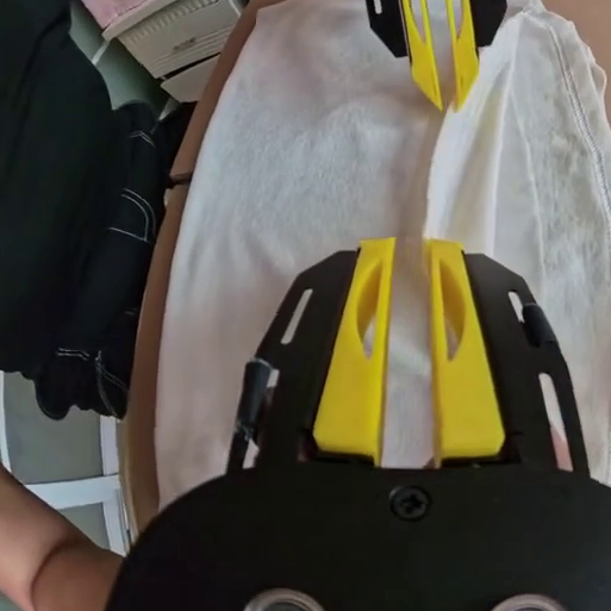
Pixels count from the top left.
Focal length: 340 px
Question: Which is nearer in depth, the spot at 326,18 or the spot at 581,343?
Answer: The spot at 581,343 is closest.

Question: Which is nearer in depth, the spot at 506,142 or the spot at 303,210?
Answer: The spot at 506,142 is closest.

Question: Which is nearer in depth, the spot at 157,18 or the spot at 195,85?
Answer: The spot at 157,18 is closest.

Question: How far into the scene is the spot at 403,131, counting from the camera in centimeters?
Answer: It's 30.2 cm away.

